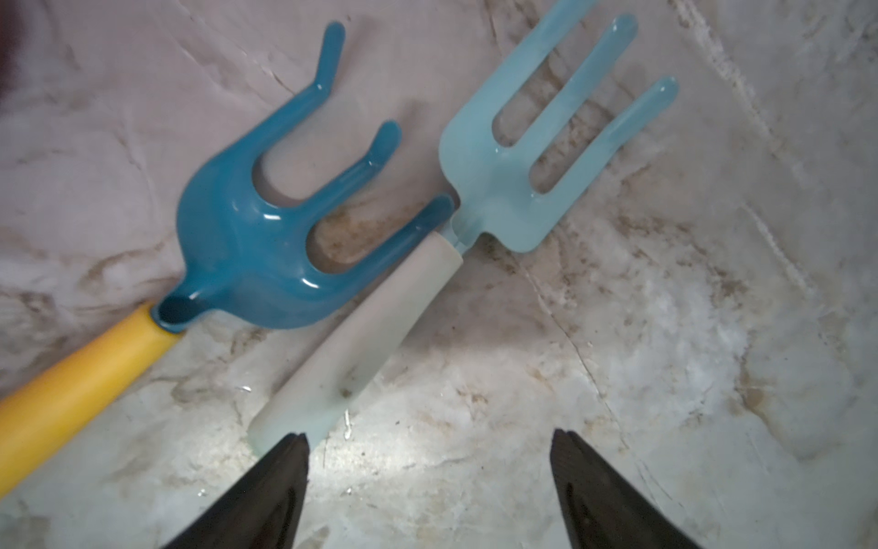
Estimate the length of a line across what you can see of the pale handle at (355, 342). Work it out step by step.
Physical size: about 2.3 cm
Edge pixels: (337, 326), (382, 367)
Apparent size = sqrt((382 - 337)^2 + (367 - 326)^2) = 61 px
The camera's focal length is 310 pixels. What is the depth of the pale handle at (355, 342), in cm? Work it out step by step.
Distance = focal length * physical size / apparent size = 310 * 2.3 / 61 = 11.7 cm
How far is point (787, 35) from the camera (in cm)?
15.7
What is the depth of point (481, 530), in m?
0.150
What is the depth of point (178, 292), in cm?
11.4
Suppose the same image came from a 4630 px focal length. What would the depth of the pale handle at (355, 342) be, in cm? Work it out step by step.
Distance = focal length * physical size / apparent size = 4630 * 2.3 / 61 = 174.6 cm
